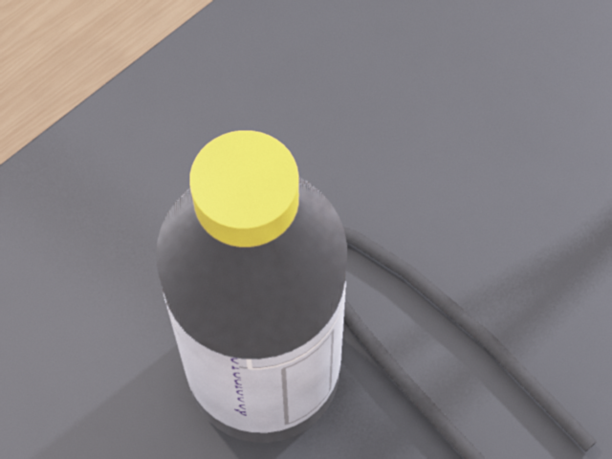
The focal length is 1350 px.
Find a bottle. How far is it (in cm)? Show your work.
Location: (255, 289)
Edge pixels: (162, 286), (344, 286)
Size in pixels = 344 - 162 = 182 px
True size ≈ 5.7 cm
Depth = focal length * true size / size in pixels = 1350 * 5.7 / 182 = 42.3 cm
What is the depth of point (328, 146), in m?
0.569
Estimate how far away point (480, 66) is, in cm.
58.5
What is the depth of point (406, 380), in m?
0.519
